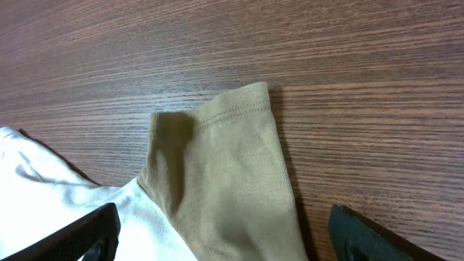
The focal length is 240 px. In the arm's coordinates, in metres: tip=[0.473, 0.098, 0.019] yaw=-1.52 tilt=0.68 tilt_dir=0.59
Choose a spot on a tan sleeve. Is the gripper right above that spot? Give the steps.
Tan sleeve: pixel (213, 177)
Going straight down, the gripper lands at: (251, 205)
Offset right in the picture ≈ -0.022 m
Offset up in the picture ≈ 0.012 m
Picture right, in the arm's axes = (cos(yaw), sin(yaw)) = (cos(-1.52), sin(-1.52)) = (0.051, -0.999)
Picture up, in the arm's axes = (-sin(yaw), cos(yaw)) = (0.999, 0.051)
Move = offset right × picture right + offset up × picture up = -0.022 × (0.051, -0.999) + 0.012 × (0.999, 0.051) = (0.011, 0.023) m
New position = tip + move = (0.473, 0.098) + (0.011, 0.023) = (0.484, 0.121) m
Length of the move = √(0.011² + 0.023²) = 0.025 m
Lined up (within 0.02 m)? 0.025 ≥ 0.02, so no
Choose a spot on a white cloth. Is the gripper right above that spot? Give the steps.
White cloth: pixel (48, 196)
Going straight down, the gripper lands at: (251, 205)
Offset right in the picture ≈ -0.155 m
Offset up in the picture ≈ -0.005 m (measured parallel to the ground, though from here the point appears above the landing spot)
Picture right, in the arm's axes = (cos(yaw), sin(yaw)) = (cos(-1.52), sin(-1.52)) = (0.051, -0.999)
Picture up, in the arm's axes = (-sin(yaw), cos(yaw)) = (0.999, 0.051)
Move = offset right × picture right + offset up × picture up = -0.155 × (0.051, -0.999) + (-0.005) × (0.999, 0.051) = (-0.013, 0.155) m
New position = tip + move = (0.473, 0.098) + (-0.013, 0.155) = (0.460, 0.253) m
Length of the move = √((-0.013)² + 0.155²) = 0.156 m
Lined up (within 0.02 m)? 0.156 ≥ 0.02, so no
